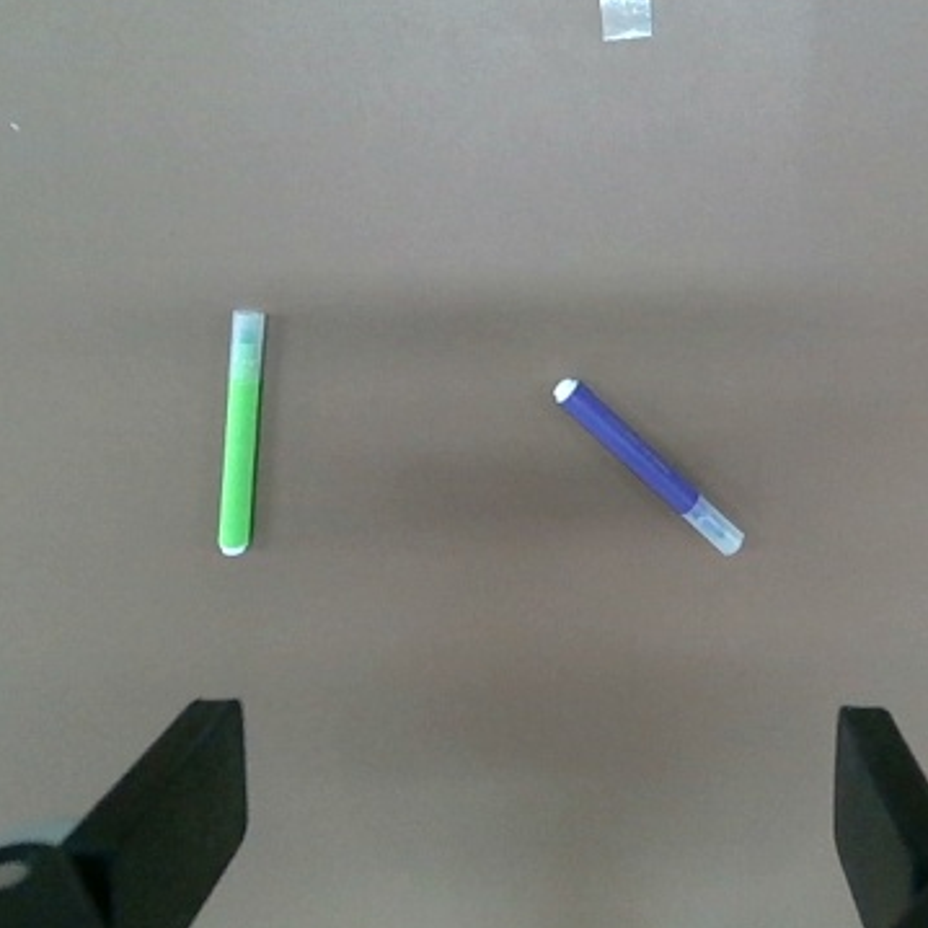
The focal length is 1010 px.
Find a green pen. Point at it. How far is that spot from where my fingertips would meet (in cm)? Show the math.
Where the fingertips would meet: pixel (544, 728), depth ~ 16.4 cm
Green pen: pixel (246, 324), depth ~ 51.1 cm
Forward = object depth - fingertip depth = 51.1 - 16.4 = 34.7 cm
Right of the fingertips ~ -17.4 cm
Down from the fingertips ~ -7.5 cm
Distance = sqrt(forward**2 + right**2 + down**2) = sqrt(34.7**2 + (-17.4)**2 + (-7.5)**2) = 39.5 cm
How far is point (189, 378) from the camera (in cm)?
51.8
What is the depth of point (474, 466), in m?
0.54
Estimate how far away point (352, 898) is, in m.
0.59
